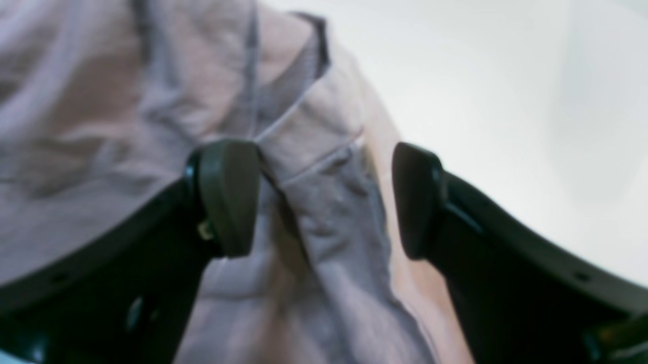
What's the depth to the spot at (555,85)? The distance from the camera to the spot at (555,85) is 18 centimeters.
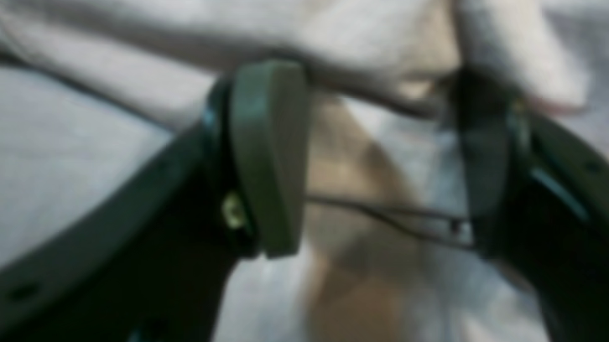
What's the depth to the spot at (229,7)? The distance from the camera to the spot at (229,7) is 11 centimeters.
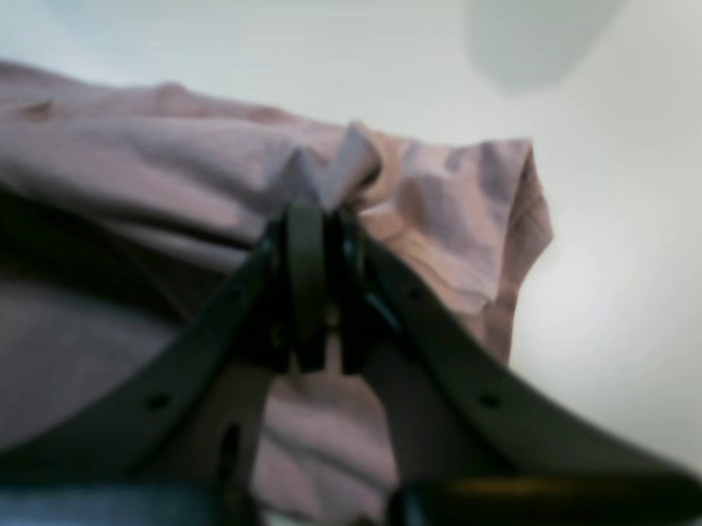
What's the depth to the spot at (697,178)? The distance from the camera to the spot at (697,178) is 24 centimeters.
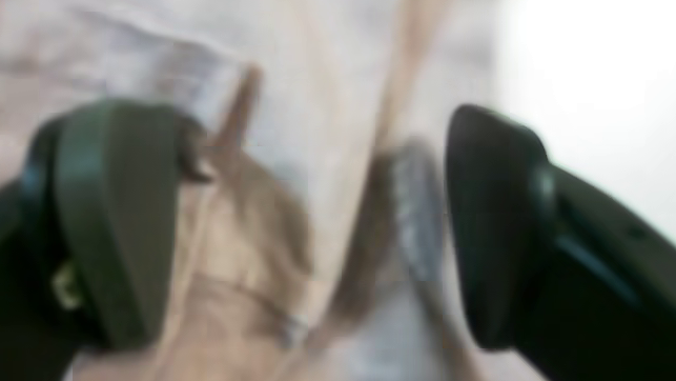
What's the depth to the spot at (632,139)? The distance from the camera to the spot at (632,139) is 13 centimeters.
